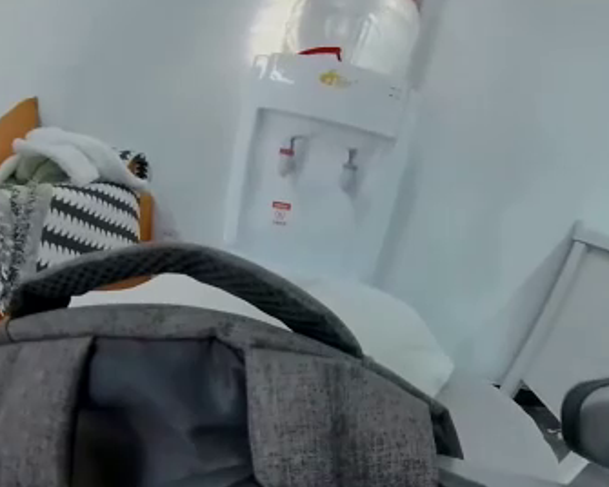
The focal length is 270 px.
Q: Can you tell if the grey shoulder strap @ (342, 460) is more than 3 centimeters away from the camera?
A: Yes.
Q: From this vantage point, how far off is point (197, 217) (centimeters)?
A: 85.0 centimeters.
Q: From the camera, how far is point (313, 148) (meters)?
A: 0.492 meters.
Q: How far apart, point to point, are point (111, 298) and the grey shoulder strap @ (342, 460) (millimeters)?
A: 401 millimeters.
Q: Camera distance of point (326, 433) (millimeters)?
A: 75 millimeters.
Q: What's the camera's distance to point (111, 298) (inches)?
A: 13.9 inches.
